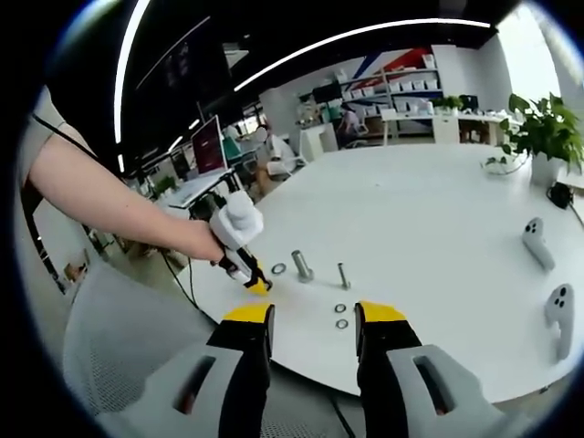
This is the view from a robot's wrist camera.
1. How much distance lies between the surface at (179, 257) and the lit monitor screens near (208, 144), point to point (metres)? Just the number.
1.83
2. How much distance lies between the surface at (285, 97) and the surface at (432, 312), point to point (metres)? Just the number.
6.32
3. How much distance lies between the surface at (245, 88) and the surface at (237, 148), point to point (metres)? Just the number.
4.18
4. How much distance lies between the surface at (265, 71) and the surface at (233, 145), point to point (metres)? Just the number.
3.46
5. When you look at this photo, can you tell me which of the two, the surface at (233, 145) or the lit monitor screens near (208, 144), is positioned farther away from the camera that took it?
surface at (233, 145)
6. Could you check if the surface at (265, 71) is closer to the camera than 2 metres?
No
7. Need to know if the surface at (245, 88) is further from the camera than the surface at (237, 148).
Yes
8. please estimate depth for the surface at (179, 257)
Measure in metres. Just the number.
1.96
